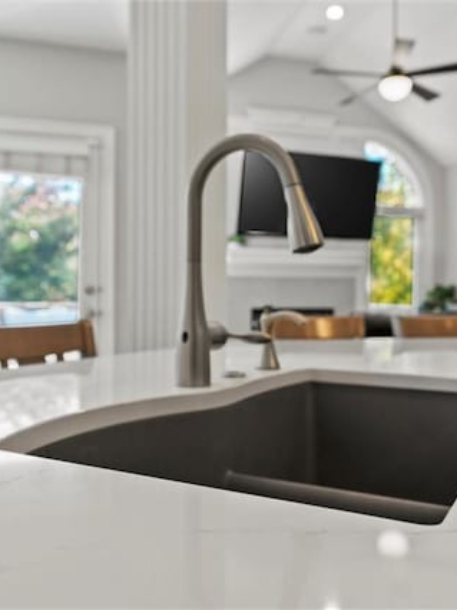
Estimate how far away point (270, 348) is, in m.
1.209
